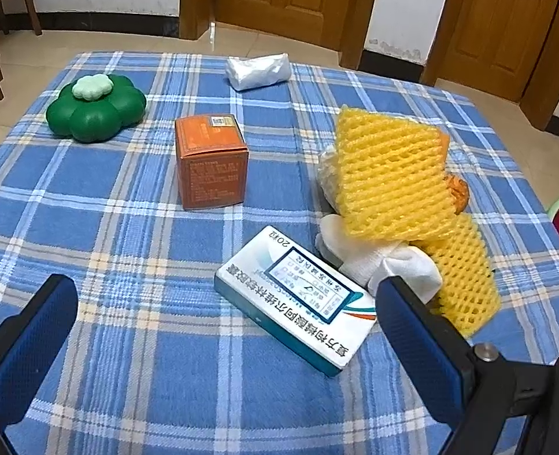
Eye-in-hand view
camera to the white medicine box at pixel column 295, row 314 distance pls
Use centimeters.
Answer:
The white medicine box at pixel column 295, row 314 sits about 18.9 centimeters away.
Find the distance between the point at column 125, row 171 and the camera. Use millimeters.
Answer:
259 millimeters from the camera.
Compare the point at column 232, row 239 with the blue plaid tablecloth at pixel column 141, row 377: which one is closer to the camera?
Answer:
The blue plaid tablecloth at pixel column 141, row 377 is nearer the lens.
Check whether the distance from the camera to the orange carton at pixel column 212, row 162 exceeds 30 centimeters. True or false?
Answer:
false
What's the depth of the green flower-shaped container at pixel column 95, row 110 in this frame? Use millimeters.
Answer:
Roughly 262 millimeters.
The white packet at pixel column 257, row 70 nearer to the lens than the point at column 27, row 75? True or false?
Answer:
true
